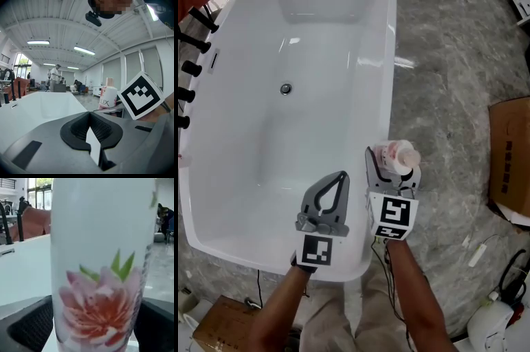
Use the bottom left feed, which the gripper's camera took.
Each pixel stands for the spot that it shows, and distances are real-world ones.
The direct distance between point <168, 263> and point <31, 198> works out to 5.74 meters.
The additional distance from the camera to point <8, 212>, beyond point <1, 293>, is 2.41 meters.
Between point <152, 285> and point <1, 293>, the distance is 1.42 meters.
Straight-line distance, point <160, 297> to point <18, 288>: 1.23 meters.
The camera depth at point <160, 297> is 1.08 meters.
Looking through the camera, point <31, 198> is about 4.67 meters away.
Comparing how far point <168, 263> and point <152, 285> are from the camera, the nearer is point <152, 285>.
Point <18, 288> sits 0.76 meters from the camera.
